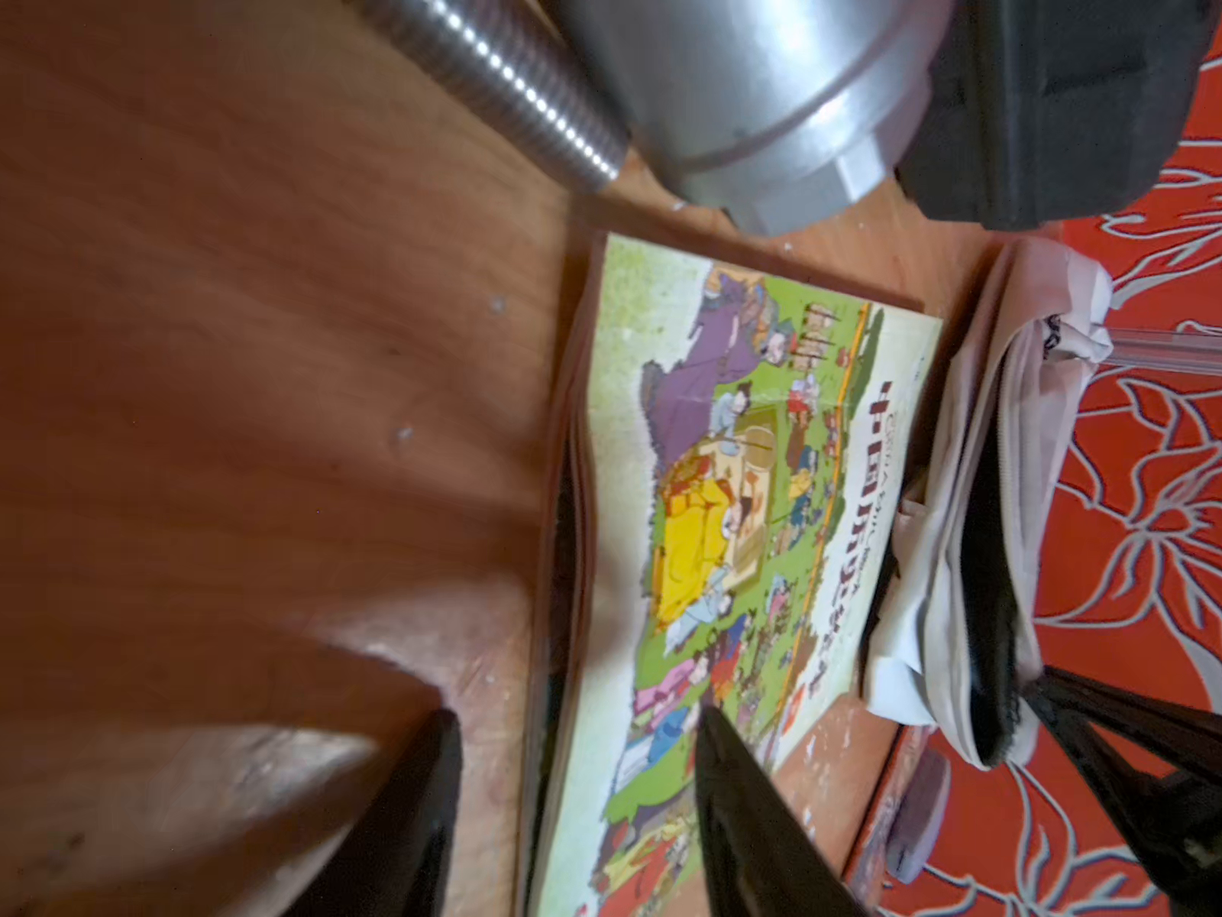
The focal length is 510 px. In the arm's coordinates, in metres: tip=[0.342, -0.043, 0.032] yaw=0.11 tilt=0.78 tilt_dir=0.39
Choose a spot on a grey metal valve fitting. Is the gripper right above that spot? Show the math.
Grey metal valve fitting: at (780, 102)
Going straight down, the gripper lands at: (518, 689)
Error right in the image: about 0.019 m
Error up in the image: about 0.096 m
Image right, in the arm's axes = (cos(yaw), sin(yaw)) = (cos(0.11), sin(0.11)) = (0.994, 0.110)
Image up, in the arm's axes = (-sin(yaw), cos(yaw)) = (-0.110, 0.994)
Move = error right * image right + error up * image up = 0.019 * (0.994, 0.110) + 0.096 * (-0.110, 0.994) = (0.008, 0.098) m
New position = tip + move = (0.342, -0.043) + (0.008, 0.098) = (0.350, 0.055) m
Length of the move = sqrt(0.008^2 + 0.098^2) = 0.098 m
Lined up (within 0.02 m)? 0.098 >= 0.02, so no
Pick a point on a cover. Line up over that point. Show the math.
Cover: at (740, 475)
Going straight down, the gripper lands at: (518, 689)
Error right in the image: about 0.069 m
Error up in the image: about 0.030 m
Image right, in the arm's axes = (cos(yaw), sin(yaw)) = (cos(0.11), sin(0.11)) = (0.994, 0.110)
Image up, in the arm's axes = (-sin(yaw), cos(yaw)) = (-0.110, 0.994)
Move = error right * image right + error up * image up = 0.069 * (0.994, 0.110) + 0.030 * (-0.110, 0.994) = (0.065, 0.037) m
New position = tip + move = (0.342, -0.043) + (0.065, 0.037) = (0.407, -0.006) m
Length of the move = sqrt(0.065^2 + 0.037^2) = 0.075 m
Lined up already (within 0.02 m)? 0.075 >= 0.02, so no
